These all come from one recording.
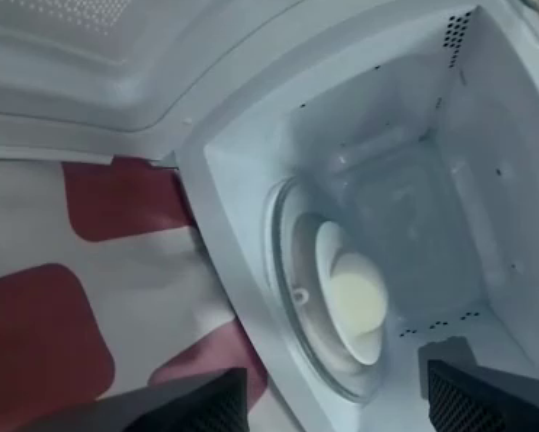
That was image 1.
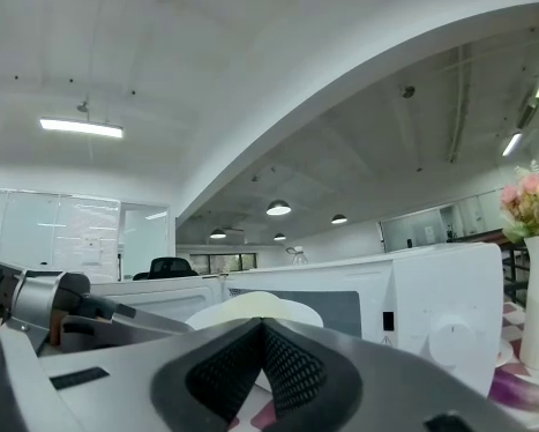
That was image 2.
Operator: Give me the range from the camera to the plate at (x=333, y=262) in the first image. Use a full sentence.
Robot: The plate at (x=333, y=262) in the first image appears at a camera distance of 189 millimeters.
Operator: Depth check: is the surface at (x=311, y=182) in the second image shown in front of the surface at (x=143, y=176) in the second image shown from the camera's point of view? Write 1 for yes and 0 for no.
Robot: 0
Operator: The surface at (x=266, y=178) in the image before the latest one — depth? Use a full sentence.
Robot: The camera is separated from the surface at (x=266, y=178) in the image before the latest one by 187 millimeters.
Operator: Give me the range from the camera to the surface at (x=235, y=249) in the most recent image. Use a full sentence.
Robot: The camera is separated from the surface at (x=235, y=249) in the most recent image by 5543 millimeters.
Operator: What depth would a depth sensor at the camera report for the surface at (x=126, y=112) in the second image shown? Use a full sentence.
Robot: Seen from the camera, the surface at (x=126, y=112) in the second image shown lies at a depth of 2281 millimeters.
